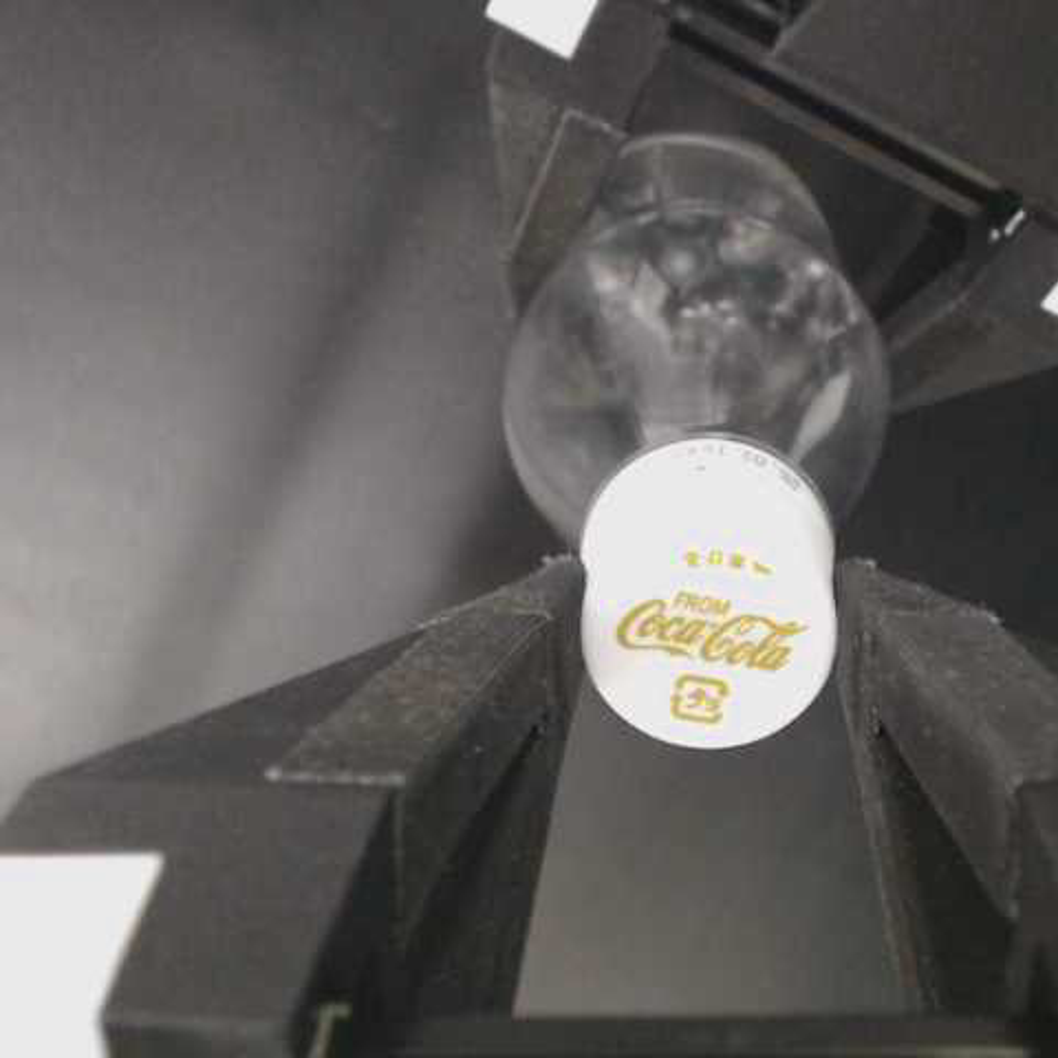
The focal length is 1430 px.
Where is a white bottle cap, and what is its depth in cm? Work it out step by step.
Location: (708, 538)
Endpoints: (705, 437), (712, 748)
Size in the image = √((712 − 705)² + (748 − 437)²) = 311 px
True size ≈ 3.9 cm
Depth = focal length × true size / size in the image = 1430 × 3.9 / 311 = 17.9 cm
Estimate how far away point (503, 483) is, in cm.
37.5
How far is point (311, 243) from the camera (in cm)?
35.0
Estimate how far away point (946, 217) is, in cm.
27.8
